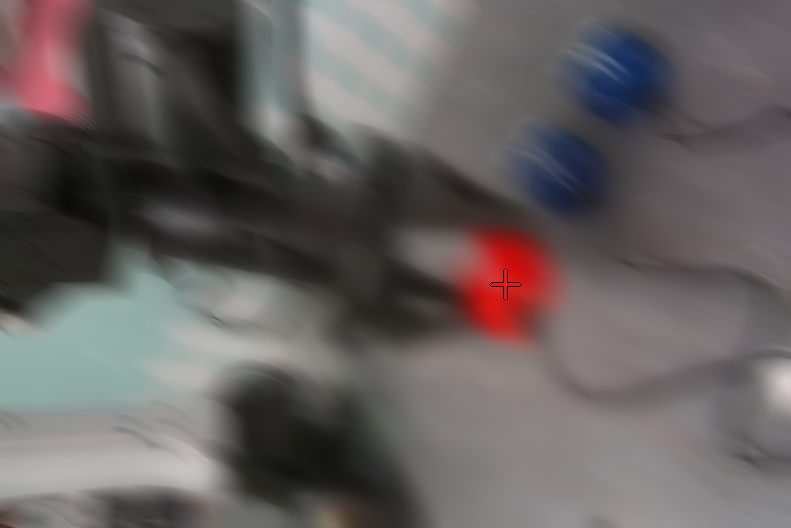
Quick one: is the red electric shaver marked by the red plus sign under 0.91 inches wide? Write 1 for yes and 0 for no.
0

